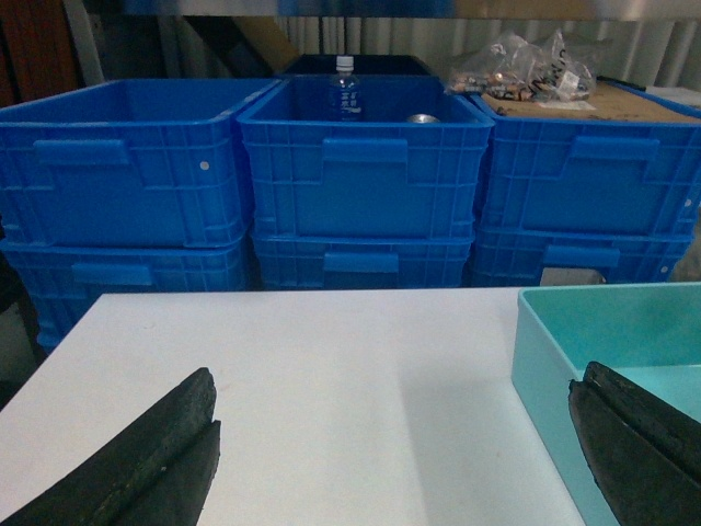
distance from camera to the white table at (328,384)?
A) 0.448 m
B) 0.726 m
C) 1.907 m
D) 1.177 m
A)

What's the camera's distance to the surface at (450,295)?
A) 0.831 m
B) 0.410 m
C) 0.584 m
C)

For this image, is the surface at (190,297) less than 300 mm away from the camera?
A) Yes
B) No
B)

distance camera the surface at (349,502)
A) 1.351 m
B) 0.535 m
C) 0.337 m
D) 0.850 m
C)

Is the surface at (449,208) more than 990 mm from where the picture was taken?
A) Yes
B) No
B)

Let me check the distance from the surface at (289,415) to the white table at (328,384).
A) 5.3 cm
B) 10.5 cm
A)

